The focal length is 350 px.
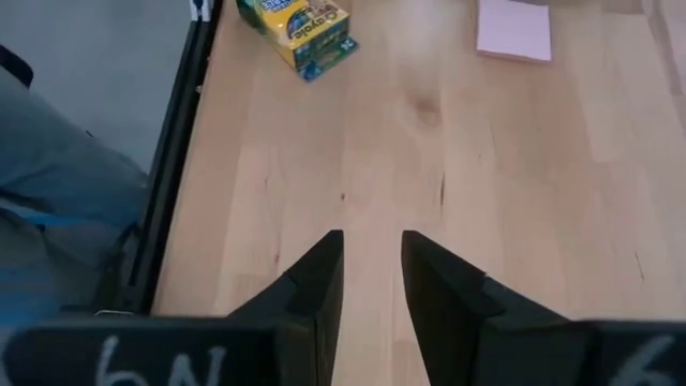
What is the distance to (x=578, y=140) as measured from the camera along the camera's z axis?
33.5 cm

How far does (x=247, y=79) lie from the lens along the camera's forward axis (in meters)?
0.354

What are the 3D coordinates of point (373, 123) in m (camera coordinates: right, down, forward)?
(0.032, -0.068, 0.338)

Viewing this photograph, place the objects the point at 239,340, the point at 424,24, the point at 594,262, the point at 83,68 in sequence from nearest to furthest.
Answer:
1. the point at 239,340
2. the point at 594,262
3. the point at 424,24
4. the point at 83,68

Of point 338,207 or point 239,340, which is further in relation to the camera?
point 338,207

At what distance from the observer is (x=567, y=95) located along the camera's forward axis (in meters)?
0.354

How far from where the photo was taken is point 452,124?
1.112 ft

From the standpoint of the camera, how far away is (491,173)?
0.321 m

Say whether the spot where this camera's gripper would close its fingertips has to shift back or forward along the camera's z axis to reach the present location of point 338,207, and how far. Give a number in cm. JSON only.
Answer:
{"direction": "forward", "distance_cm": 19.8}

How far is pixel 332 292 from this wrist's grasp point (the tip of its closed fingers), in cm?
3.2

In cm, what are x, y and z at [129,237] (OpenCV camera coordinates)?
(-17.2, 3.5, 28.4)

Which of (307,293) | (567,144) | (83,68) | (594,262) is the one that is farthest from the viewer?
(83,68)

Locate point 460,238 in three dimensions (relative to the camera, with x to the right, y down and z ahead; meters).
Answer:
(0.102, 0.038, 0.299)

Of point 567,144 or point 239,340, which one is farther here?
point 567,144

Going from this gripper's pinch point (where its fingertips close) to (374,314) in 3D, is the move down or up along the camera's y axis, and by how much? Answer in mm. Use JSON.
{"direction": "down", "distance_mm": 76}

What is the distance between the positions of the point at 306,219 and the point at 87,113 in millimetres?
1416

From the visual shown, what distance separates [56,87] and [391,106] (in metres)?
1.579

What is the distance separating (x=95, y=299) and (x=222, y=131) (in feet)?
0.567

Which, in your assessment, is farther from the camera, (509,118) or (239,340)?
(509,118)

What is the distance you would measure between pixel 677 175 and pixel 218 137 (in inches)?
17.04

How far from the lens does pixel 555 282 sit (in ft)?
0.942

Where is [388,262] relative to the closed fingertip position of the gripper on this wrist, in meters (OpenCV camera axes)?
(0.029, 0.038, 0.182)

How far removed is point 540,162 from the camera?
32.6 cm

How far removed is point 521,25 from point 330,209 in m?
0.293

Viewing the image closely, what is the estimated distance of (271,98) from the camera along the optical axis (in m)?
0.347

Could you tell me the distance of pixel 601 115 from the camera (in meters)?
0.346

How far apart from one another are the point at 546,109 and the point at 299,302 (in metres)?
0.369
